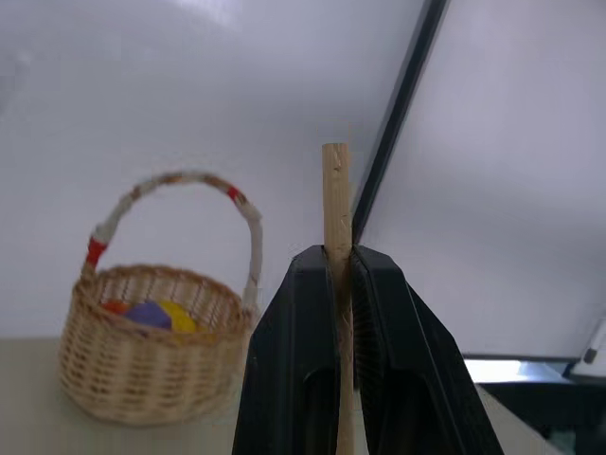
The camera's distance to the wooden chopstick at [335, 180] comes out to 10.0 centimetres.
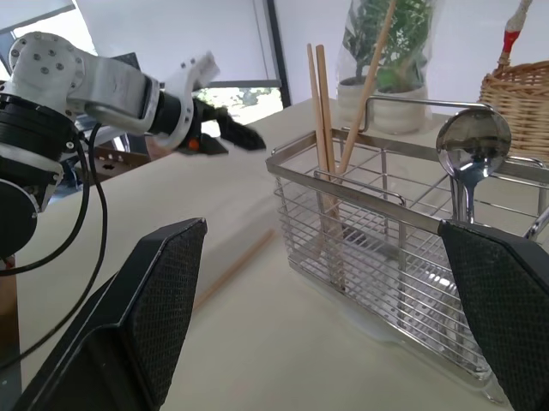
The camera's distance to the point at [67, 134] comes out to 28.6 centimetres.
